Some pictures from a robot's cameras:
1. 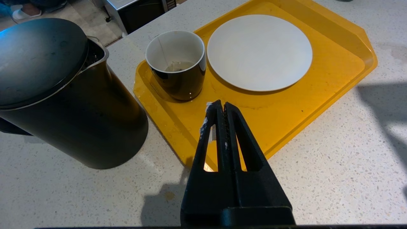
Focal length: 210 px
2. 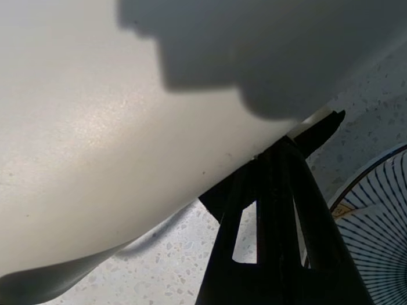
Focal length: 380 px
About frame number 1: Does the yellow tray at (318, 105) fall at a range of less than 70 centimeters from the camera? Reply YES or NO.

YES.

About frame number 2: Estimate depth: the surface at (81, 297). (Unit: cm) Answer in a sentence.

Measured from the camera, the surface at (81, 297) is 24.0 centimeters away.

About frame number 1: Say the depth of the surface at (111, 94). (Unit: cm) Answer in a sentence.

The estimated depth of the surface at (111, 94) from the camera is 25.1 centimeters.

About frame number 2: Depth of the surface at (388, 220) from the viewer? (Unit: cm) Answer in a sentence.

The image puts the surface at (388, 220) at a depth of 20.6 centimeters.

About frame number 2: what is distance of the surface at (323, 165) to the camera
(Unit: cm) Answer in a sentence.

The estimated depth of the surface at (323, 165) from the camera is 21.5 centimeters.

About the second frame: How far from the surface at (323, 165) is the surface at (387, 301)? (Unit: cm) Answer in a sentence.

The straight-line distance between the surface at (387, 301) and the surface at (323, 165) is 9.4 centimeters.

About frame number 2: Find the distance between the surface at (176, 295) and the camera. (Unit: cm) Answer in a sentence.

The camera is separated from the surface at (176, 295) by 23.5 centimeters.

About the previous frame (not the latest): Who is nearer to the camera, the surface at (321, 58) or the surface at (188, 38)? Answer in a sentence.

Between the surface at (188, 38) and the surface at (321, 58), the nearer to the camera turns out to be the surface at (188, 38).

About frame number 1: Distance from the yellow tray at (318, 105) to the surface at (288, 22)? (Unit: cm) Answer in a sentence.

The distance from the surface at (288, 22) to the yellow tray at (318, 105) is 19.7 centimeters.

